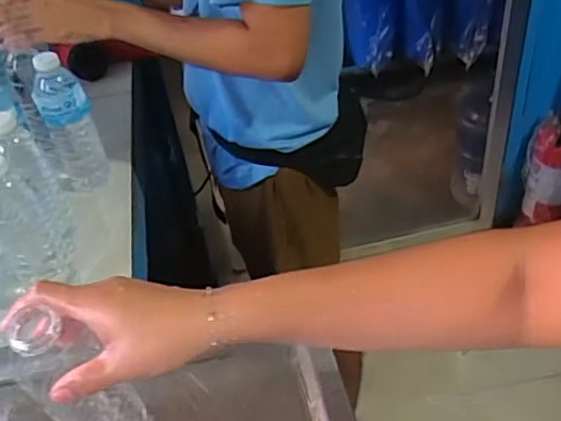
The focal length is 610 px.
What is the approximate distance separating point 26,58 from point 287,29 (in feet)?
1.21

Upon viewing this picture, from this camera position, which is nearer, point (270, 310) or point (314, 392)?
point (270, 310)

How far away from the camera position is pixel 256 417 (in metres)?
0.57

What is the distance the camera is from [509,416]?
1.43m

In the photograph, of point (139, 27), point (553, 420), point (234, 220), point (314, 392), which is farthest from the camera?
point (553, 420)

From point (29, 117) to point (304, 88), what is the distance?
39.7 centimetres

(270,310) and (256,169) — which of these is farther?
(256,169)

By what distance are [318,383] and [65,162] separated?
0.51 m

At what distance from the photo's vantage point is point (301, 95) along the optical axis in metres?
0.87

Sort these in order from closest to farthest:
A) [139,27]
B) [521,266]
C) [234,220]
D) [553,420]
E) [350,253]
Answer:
[521,266]
[139,27]
[234,220]
[553,420]
[350,253]

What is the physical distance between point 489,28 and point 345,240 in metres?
1.17

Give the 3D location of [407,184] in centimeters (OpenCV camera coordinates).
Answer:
(47.0, -9.4, 222.5)

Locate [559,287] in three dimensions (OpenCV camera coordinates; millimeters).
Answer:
(172, 47, 369)

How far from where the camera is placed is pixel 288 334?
41.4 cm

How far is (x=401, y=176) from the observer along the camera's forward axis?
2.25 metres

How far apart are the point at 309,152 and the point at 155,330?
57.9 centimetres

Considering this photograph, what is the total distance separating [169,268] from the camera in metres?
1.66

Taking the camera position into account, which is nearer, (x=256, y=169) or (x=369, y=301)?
(x=369, y=301)

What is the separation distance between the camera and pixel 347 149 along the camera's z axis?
100.4 centimetres

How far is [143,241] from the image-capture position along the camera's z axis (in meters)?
0.91

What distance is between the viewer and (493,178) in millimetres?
1816

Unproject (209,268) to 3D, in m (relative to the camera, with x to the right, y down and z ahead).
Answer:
(-0.202, 0.164, 1.743)

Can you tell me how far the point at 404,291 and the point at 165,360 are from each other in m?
0.17
